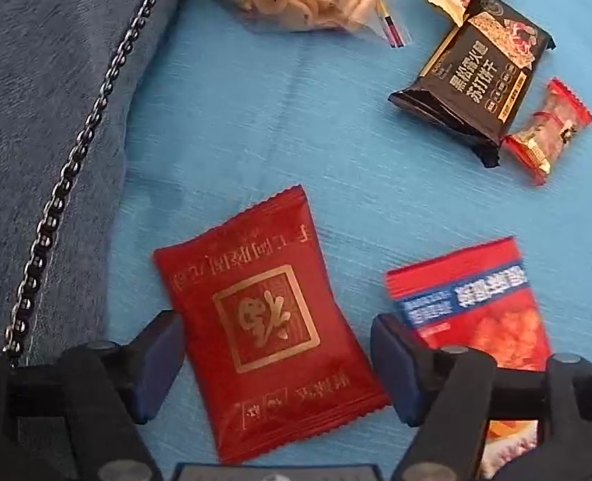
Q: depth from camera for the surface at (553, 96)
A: 236 mm
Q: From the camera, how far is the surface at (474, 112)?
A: 206 mm
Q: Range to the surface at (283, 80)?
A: 214 mm
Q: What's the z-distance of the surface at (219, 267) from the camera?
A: 164 mm
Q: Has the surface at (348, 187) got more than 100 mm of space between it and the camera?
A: yes
